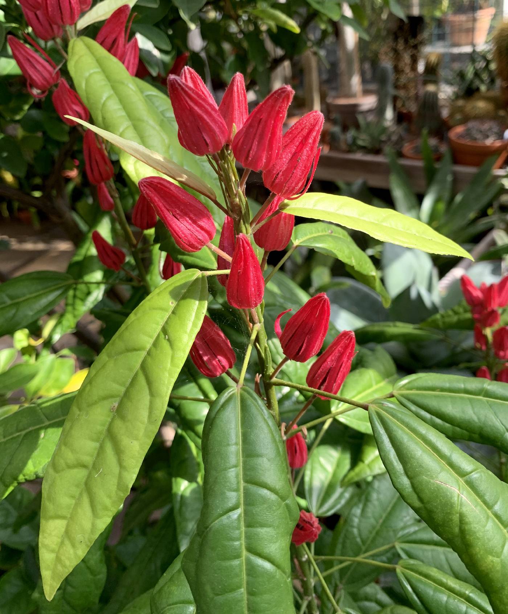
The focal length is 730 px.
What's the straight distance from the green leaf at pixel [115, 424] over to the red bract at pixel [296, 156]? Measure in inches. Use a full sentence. Measured point to point, the green leaf at pixel [115, 424] and the red bract at pixel [296, 156] are 5.7 inches apart.
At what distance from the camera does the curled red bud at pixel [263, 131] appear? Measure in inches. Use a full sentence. The camera is separated from the curled red bud at pixel [263, 131] by 12.7 inches.
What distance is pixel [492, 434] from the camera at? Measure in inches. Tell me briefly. Looking through the camera, pixel [492, 434] is about 14.5 inches away.
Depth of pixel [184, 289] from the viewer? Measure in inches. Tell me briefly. The picture puts pixel [184, 289] at a depth of 13.6 inches.
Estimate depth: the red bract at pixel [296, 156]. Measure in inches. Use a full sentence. From the viewpoint of this photo, the red bract at pixel [296, 156] is 13.1 inches away.
